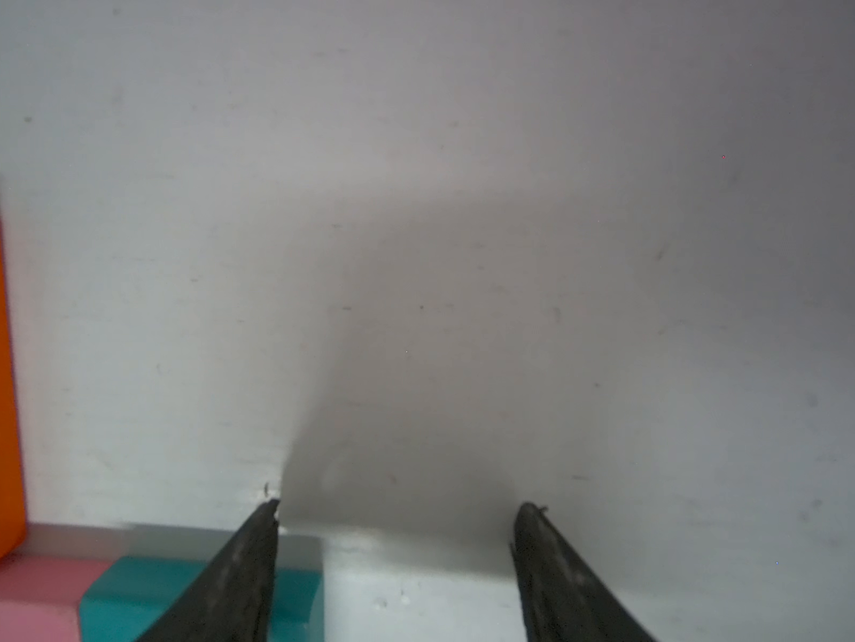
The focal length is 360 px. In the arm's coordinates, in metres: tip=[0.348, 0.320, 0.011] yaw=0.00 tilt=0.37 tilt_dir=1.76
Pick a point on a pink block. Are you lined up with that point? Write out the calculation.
Pink block: pixel (20, 600)
Spot straight below the gripper: (404, 521)
Offset right in the image ≈ -0.096 m
Offset up in the image ≈ -0.015 m
Image right, in the arm's axes = (cos(yaw), sin(yaw)) = (cos(0.00), sin(0.00)) = (1.000, 0.000)
Image up, in the arm's axes = (-sin(yaw), cos(yaw)) = (0.000, 1.000)
Move = offset right × image right + offset up × image up = -0.096 × (1.000, 0.000) + (-0.015) × (0.000, 1.000) = (-0.096, -0.015) m
New position = tip + move = (0.348, 0.320) + (-0.096, -0.015) = (0.252, 0.305) m
Distance to move = √((-0.096)² + (-0.015)²) = 0.097 m
Lined up (within 0.02 m)? 0.097 ≥ 0.02, so no
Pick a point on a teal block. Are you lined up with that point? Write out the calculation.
Teal block: pixel (141, 585)
Spot straight below the gripper: (404, 521)
Offset right in the image ≈ -0.067 m
Offset up in the image ≈ -0.014 m
Image right, in the arm's axes = (cos(yaw), sin(yaw)) = (cos(0.00), sin(0.00)) = (1.000, 0.000)
Image up, in the arm's axes = (-sin(yaw), cos(yaw)) = (0.000, 1.000)
Move = offset right × image right + offset up × image up = -0.067 × (1.000, 0.000) + (-0.014) × (0.000, 1.000) = (-0.067, -0.014) m
New position = tip + move = (0.348, 0.320) + (-0.067, -0.014) = (0.281, 0.306) m
Distance to move = √((-0.067)² + (-0.014)²) = 0.068 m
Lined up (within 0.02 m)? 0.068 ≥ 0.02, so no
